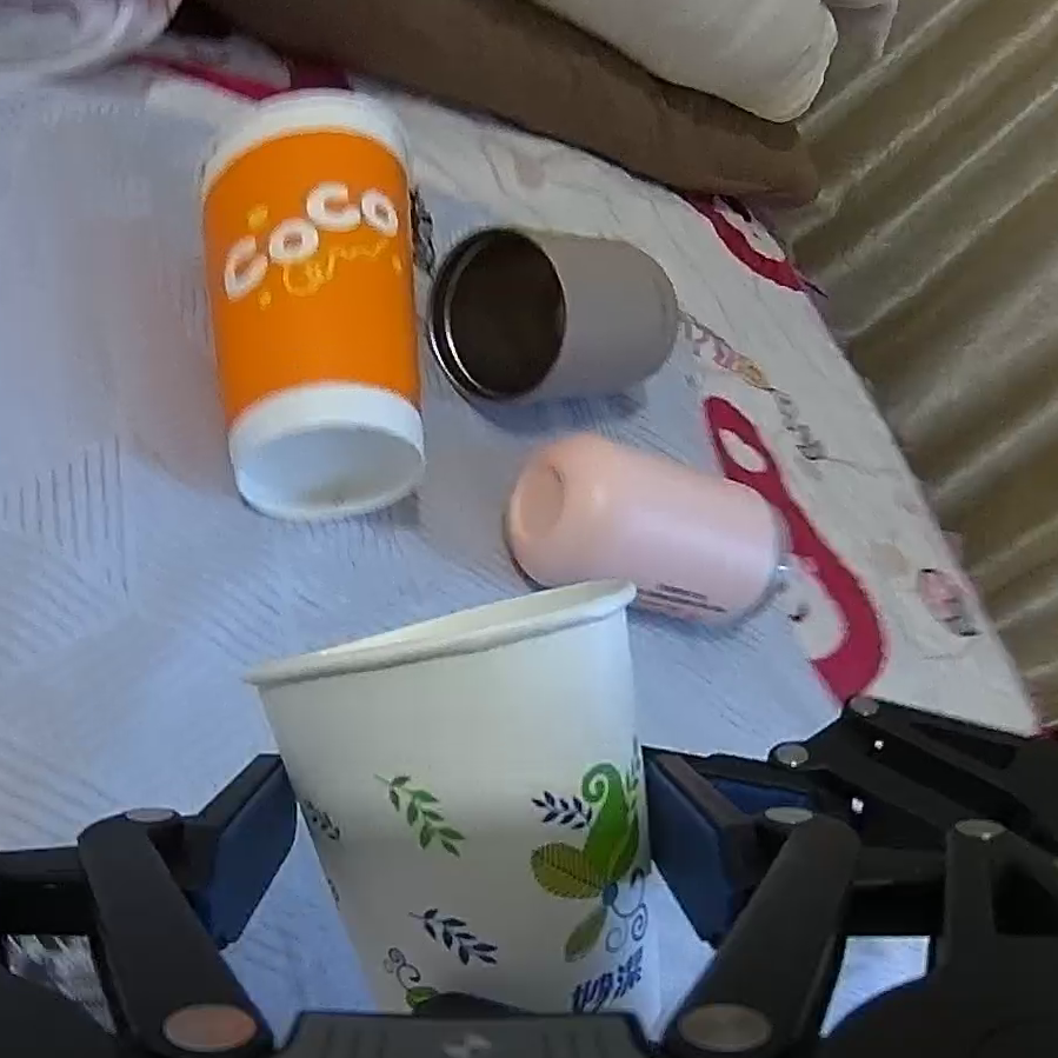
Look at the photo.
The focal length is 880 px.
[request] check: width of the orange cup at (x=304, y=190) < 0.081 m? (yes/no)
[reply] yes
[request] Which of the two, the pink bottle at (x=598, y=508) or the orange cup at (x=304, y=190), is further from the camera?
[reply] the pink bottle
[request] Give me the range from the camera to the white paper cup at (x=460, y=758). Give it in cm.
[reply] 11.1 cm
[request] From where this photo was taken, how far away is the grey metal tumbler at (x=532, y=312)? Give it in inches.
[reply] 13.4 in
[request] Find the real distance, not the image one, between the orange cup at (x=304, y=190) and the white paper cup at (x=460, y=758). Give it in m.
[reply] 0.213 m
